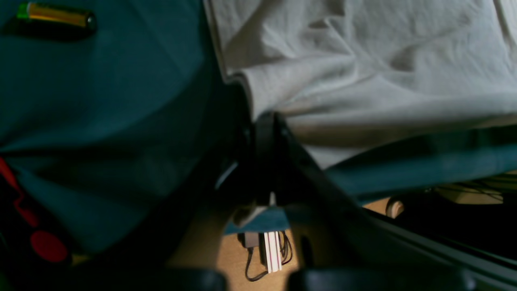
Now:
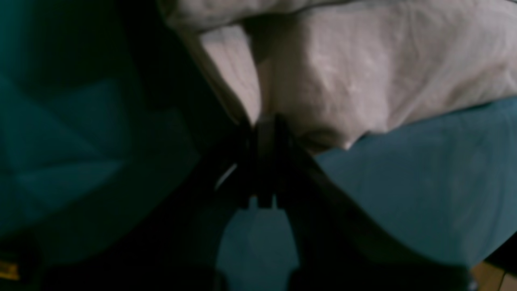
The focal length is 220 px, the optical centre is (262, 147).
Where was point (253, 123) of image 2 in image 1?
on the gripper
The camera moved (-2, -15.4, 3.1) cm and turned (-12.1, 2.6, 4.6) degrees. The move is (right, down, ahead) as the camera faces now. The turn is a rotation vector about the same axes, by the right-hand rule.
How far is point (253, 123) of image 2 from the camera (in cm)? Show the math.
In image 1: it moves with the camera, so can't triangulate
Depth by eye: about 10.3 cm
